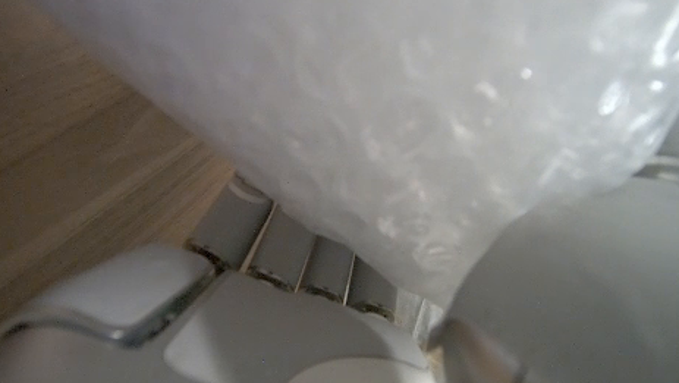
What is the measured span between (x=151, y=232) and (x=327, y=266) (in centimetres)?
20.5

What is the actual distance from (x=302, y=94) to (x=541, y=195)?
0.06 m

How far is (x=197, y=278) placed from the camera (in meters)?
0.07

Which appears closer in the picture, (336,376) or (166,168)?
(336,376)

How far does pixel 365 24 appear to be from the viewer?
61mm

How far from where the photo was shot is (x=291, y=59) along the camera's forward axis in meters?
0.07

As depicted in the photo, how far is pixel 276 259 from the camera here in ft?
0.31

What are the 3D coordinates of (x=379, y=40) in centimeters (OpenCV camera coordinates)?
(0.7, -2.5, 6.2)

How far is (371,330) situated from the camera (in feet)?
0.24

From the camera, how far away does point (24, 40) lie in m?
0.17

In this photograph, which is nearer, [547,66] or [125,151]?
[547,66]

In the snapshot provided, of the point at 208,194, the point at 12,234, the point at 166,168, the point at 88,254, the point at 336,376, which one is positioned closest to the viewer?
the point at 336,376

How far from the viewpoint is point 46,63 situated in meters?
0.18

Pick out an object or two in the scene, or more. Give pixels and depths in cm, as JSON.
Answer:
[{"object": "roll", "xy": [424, 107], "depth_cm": 6.6}]

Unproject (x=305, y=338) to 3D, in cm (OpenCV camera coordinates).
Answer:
(-0.7, 2.8, 6.5)

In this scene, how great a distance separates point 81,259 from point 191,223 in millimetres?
82

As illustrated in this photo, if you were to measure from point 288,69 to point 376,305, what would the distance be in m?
0.07

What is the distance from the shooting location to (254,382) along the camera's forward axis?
2.18 inches
